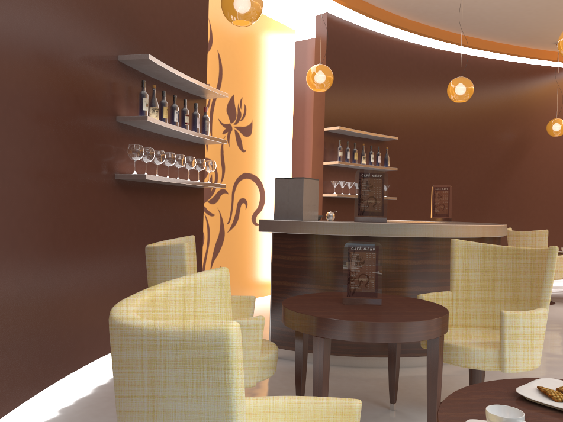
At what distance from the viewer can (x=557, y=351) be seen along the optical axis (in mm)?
4561

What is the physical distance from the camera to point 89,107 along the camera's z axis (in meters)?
3.50

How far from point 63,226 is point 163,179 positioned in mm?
991

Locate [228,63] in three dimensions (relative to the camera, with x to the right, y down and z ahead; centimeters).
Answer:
(-65, -182, 651)

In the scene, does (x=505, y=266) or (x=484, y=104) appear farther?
(x=484, y=104)

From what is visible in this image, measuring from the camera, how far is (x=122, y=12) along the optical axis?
12.8 ft

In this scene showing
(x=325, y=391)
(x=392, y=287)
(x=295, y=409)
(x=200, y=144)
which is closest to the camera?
(x=295, y=409)

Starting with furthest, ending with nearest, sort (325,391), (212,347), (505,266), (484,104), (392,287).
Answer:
1. (484,104)
2. (392,287)
3. (505,266)
4. (325,391)
5. (212,347)

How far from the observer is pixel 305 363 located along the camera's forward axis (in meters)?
3.04

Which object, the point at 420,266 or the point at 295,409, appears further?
the point at 420,266

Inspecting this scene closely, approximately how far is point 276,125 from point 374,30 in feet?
6.91

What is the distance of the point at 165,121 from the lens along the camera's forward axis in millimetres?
4268

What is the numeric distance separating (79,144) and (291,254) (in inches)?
67.7

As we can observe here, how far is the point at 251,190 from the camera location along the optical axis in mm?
6910

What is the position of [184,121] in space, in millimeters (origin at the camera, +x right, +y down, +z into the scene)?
(-841, -775, 4562)

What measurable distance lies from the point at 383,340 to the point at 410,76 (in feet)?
21.0

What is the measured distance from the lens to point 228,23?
6.49m

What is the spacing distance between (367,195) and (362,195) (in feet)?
0.14

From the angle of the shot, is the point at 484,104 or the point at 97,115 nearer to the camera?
the point at 97,115

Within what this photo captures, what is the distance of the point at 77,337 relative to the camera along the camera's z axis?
3426mm

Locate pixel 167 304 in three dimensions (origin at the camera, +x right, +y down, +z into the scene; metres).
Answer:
(-0.26, 0.21, 1.19)

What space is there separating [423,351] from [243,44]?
14.7 feet

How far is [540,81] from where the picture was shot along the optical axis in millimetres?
9012
